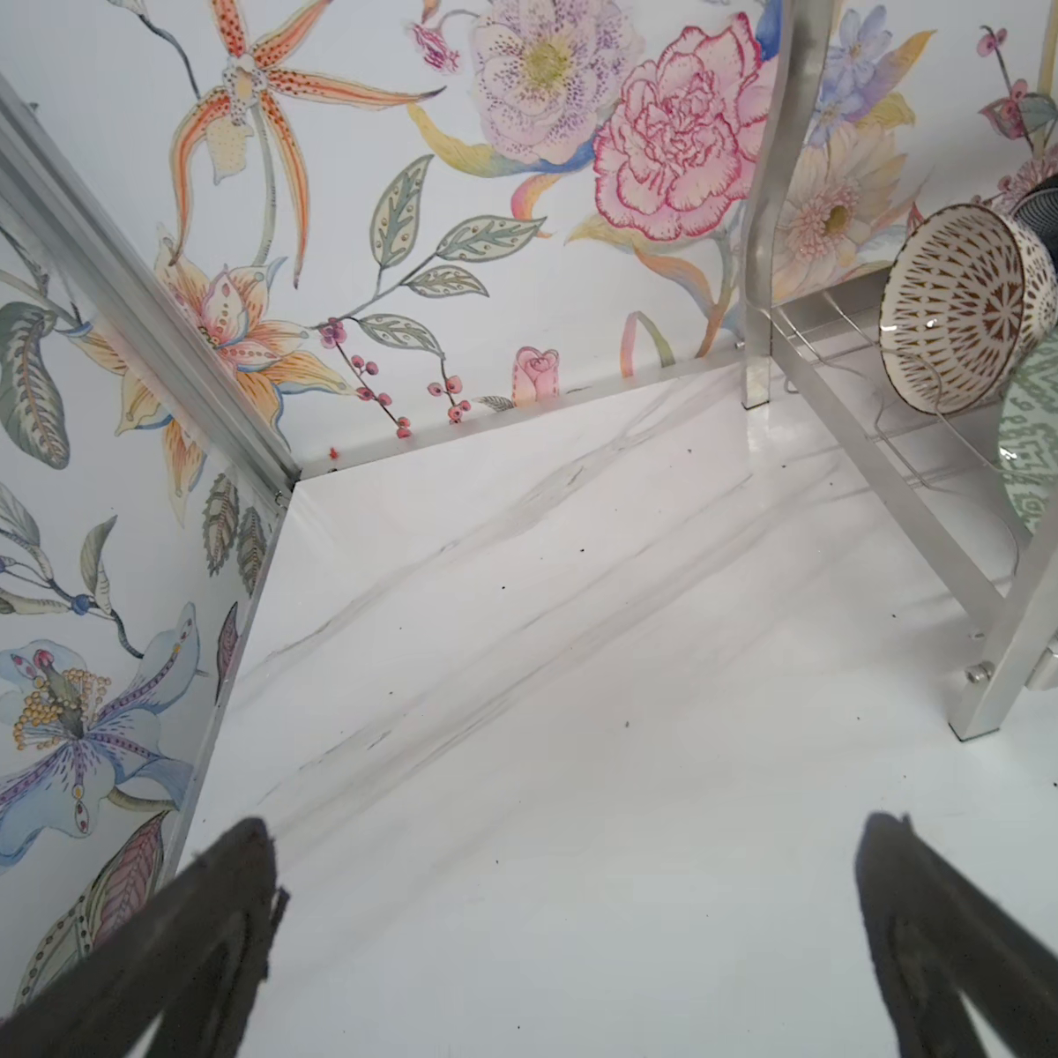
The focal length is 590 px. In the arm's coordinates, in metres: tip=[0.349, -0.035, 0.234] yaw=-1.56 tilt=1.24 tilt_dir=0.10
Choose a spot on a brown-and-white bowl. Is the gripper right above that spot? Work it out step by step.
Brown-and-white bowl: pixel (958, 307)
Spot straight below the gripper: (692, 1019)
Offset right in the picture ~ 0.224 m
Offset up in the picture ~ 0.316 m
Picture right, in the arm's axes = (cos(yaw), sin(yaw)) = (cos(-1.56), sin(-1.56)) = (0.011, -1.000)
Picture up, in the arm's axes = (-sin(yaw), cos(yaw)) = (1.000, 0.011)
Move = offset right * picture right + offset up * picture up = 0.224 * (0.011, -1.000) + 0.316 * (1.000, 0.011) = (0.318, -0.221) m
Target = tip + move = (0.349, -0.035) + (0.318, -0.221) = (0.667, -0.256) m
Distance to move = sqrt(0.318**2 + (-0.221)**2) = 0.387 m
Lined up (within 0.02 m)? 0.387 >= 0.02, so no
